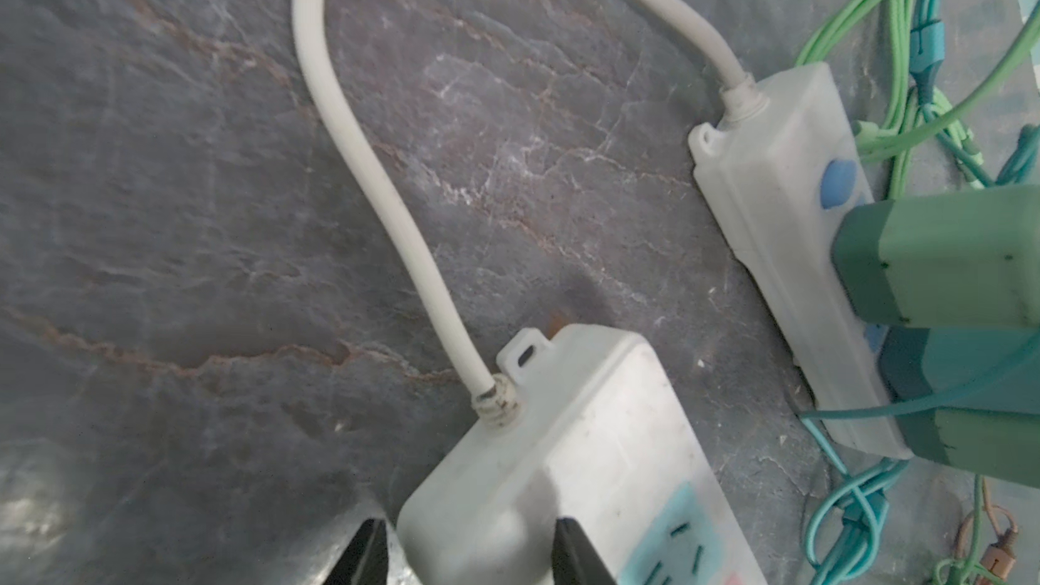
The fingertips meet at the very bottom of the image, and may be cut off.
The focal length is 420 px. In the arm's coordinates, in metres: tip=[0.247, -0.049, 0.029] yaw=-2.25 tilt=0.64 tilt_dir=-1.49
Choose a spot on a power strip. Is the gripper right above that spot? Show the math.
Power strip: at (780, 176)
Where the gripper would land: (460, 548)
Error right in the image: about 0.118 m
Error up in the image: about 0.089 m
Image right, in the arm's axes = (cos(yaw), sin(yaw)) = (cos(-2.25), sin(-2.25)) = (-0.628, -0.778)
Image up, in the arm's axes = (-sin(yaw), cos(yaw)) = (0.778, -0.628)
Move = error right * image right + error up * image up = 0.118 * (-0.628, -0.778) + 0.089 * (0.778, -0.628) = (-0.005, -0.148) m
Target = tip + move = (0.247, -0.049) + (-0.005, -0.148) = (0.242, -0.197) m
Distance to move = sqrt((-0.005)^2 + (-0.148)^2) = 0.148 m
Lined up (within 0.02 m)? 0.148 >= 0.02, so no
